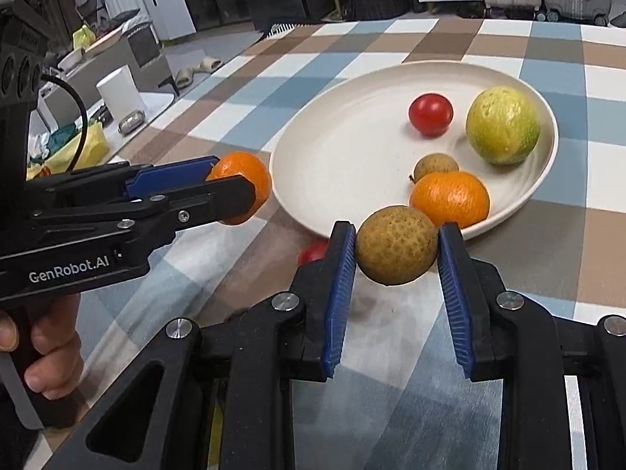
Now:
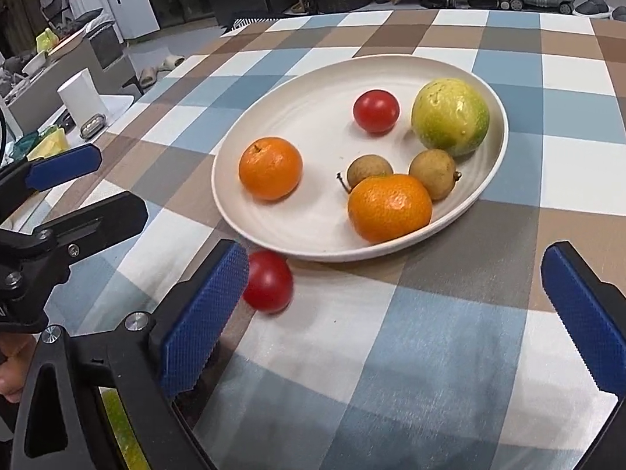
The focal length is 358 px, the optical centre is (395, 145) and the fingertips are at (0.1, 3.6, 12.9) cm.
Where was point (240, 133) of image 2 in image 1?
[296, 131]
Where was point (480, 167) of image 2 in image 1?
[531, 168]
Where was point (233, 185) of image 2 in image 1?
[291, 180]
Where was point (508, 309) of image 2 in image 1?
[558, 300]
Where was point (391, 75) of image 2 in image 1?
[443, 80]
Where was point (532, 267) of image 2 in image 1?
[580, 262]
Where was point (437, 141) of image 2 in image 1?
[490, 144]
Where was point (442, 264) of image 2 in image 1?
[497, 257]
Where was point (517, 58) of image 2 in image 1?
[561, 68]
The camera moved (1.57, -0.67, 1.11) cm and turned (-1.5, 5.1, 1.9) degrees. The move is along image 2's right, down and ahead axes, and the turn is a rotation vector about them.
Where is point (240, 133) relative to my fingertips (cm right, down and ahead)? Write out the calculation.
In image 1: (296, 131)
Lens distortion: too large to triangulate
Depth by eye: about 25.5 cm
Right of the camera: about -11.9 cm
Down from the camera: about -0.9 cm
From the fingertips = (right, down, depth) - fingertips = (-11.9, -0.9, 25.5) - (0.1, 3.6, 12.9) = (-12.0, -4.5, 12.6) cm
Between the fingers? no
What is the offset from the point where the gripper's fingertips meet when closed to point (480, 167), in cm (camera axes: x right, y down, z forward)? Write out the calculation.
In image 1: (531, 168)
Lens distortion: too large to triangulate
Depth by eye: about 20.9 cm
Right of the camera = (x - centre x) * depth / focal length = (480 - 395) * 20.9 / 358 = 5.0 cm
Down from the camera = (y - centre y) * depth / focal length = (167 - 145) * 20.9 / 358 = 1.3 cm
From the fingertips = (right, down, depth) - fingertips = (5.0, 1.3, 20.9) - (0.1, 3.6, 12.9) = (4.9, -2.3, 8.0) cm
Between the fingers? no
